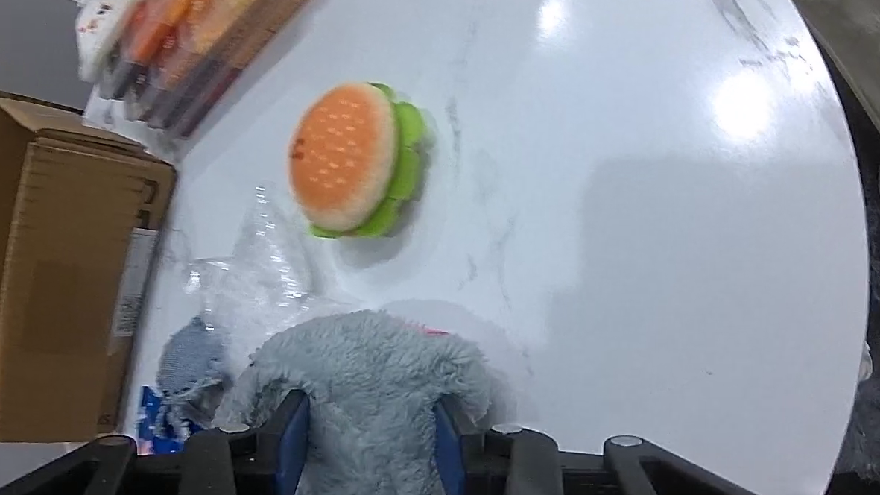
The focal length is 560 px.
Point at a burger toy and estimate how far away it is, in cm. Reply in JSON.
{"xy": [355, 160], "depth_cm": 20.1}
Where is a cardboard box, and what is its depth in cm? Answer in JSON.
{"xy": [68, 200], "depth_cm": 27.4}
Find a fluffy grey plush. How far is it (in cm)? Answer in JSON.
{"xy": [371, 372], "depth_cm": 14.0}
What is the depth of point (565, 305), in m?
0.180
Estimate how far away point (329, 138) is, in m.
0.208
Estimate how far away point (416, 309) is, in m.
0.217
